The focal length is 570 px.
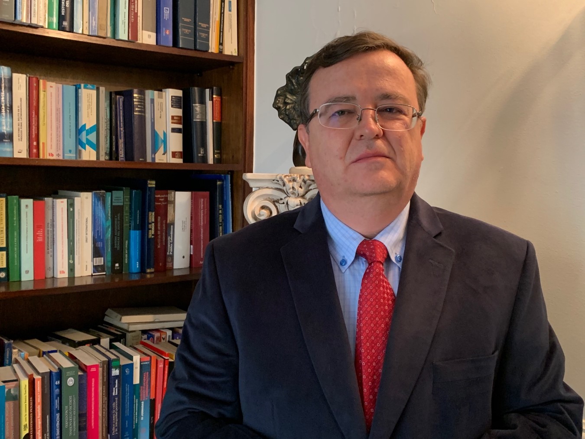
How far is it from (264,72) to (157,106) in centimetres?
48

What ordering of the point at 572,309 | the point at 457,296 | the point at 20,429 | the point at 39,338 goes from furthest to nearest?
the point at 39,338
the point at 20,429
the point at 572,309
the point at 457,296

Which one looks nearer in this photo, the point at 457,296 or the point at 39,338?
the point at 457,296

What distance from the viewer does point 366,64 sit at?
3.92ft

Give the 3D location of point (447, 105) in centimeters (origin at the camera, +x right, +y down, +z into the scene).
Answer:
(48, -36, 177)

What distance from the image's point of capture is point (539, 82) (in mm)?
1536

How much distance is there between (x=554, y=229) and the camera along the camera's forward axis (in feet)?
4.99

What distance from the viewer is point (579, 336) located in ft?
4.90

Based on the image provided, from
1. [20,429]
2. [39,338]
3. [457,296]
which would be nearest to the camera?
[457,296]

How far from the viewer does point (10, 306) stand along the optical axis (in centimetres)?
218

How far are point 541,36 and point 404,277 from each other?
0.86 m

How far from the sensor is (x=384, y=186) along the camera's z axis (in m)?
1.12

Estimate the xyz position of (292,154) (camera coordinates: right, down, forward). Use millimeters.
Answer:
(1, -231, 2033)

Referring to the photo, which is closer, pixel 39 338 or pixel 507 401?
pixel 507 401

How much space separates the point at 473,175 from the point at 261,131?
3.31 feet

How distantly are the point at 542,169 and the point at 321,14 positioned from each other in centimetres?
107

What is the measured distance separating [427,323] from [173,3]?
1699 mm

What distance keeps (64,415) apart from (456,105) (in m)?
1.61

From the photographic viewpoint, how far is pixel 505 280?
1135mm

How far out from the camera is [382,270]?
3.76 ft

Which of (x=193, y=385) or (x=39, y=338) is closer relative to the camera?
(x=193, y=385)

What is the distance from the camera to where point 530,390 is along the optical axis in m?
1.10

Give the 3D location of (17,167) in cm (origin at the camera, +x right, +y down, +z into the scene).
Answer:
(-105, -20, 217)
